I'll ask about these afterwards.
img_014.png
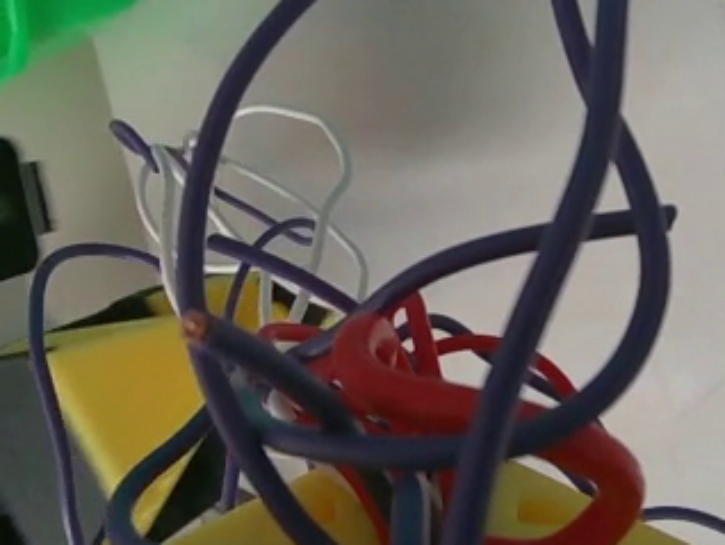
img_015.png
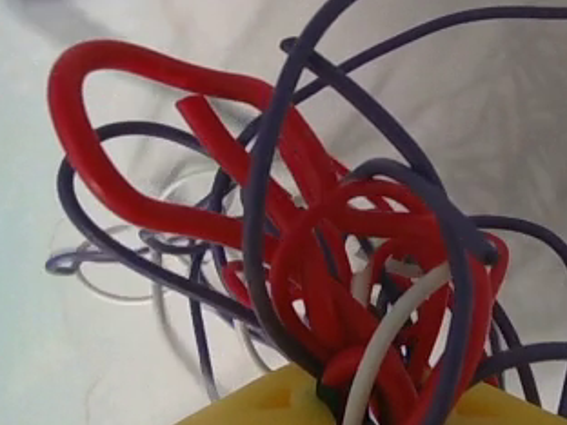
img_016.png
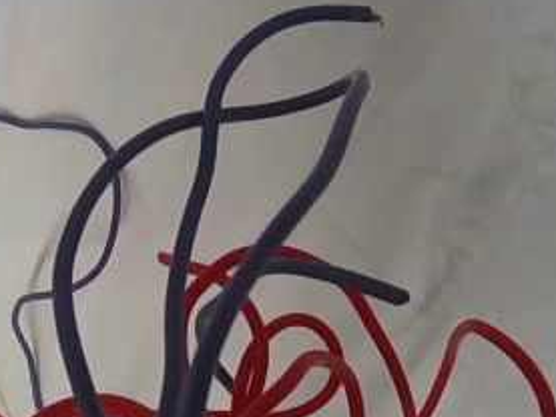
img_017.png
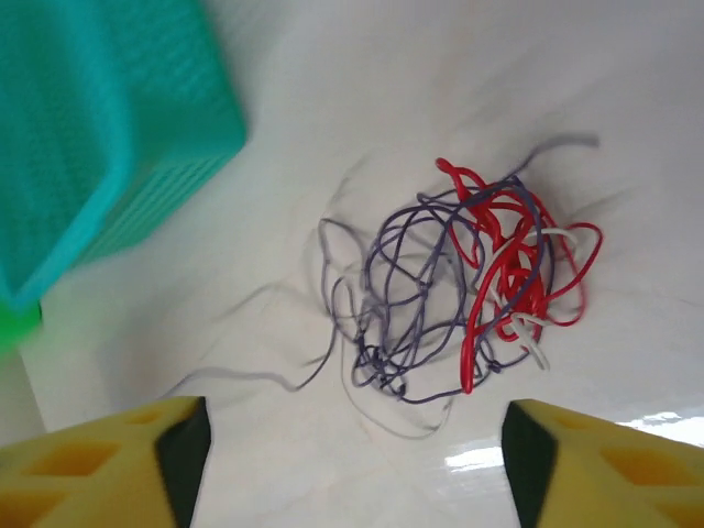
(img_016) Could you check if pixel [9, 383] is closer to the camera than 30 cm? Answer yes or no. yes
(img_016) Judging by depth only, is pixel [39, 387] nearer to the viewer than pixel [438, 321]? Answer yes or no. no
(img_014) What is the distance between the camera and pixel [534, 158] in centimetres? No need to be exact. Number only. 32
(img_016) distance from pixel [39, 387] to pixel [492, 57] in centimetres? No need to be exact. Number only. 15
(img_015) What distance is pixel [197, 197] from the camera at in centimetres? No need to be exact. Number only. 19
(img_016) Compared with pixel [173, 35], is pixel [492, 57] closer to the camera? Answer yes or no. yes
